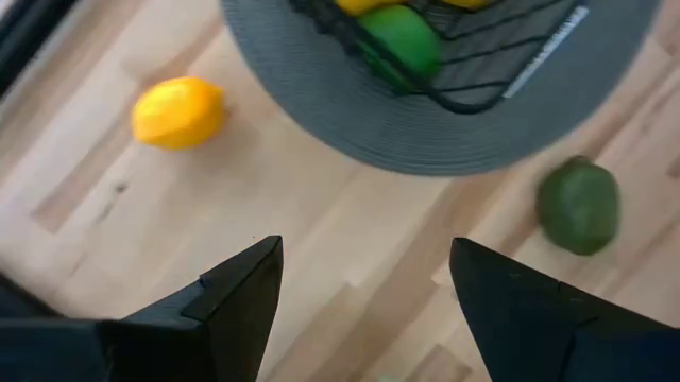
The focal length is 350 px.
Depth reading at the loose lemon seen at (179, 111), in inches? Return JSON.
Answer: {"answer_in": 9.3}
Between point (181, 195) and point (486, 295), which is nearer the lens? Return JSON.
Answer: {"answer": "point (486, 295)"}
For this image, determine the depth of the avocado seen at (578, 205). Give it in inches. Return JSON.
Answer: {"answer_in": 10.2}
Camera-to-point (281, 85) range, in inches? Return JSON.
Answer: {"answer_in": 10.9}
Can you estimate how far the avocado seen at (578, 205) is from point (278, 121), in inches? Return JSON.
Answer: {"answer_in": 9.5}
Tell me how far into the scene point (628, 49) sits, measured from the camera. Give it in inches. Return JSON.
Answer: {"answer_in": 11.4}
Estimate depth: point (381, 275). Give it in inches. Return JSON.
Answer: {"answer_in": 11.6}
